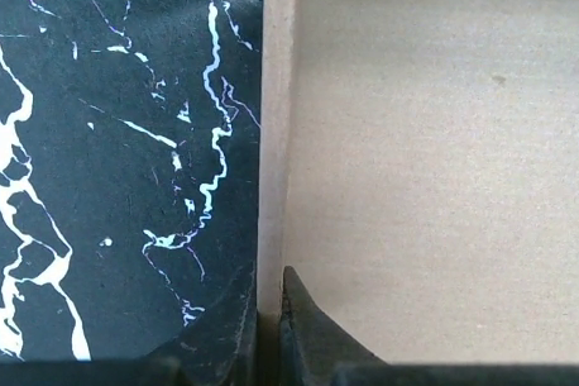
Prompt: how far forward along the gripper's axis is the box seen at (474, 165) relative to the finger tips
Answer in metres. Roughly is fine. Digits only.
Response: 0.02

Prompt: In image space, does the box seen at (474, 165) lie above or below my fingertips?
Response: above

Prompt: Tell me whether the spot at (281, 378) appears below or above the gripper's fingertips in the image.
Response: below

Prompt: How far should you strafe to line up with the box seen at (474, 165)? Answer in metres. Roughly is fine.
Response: right by 0.06

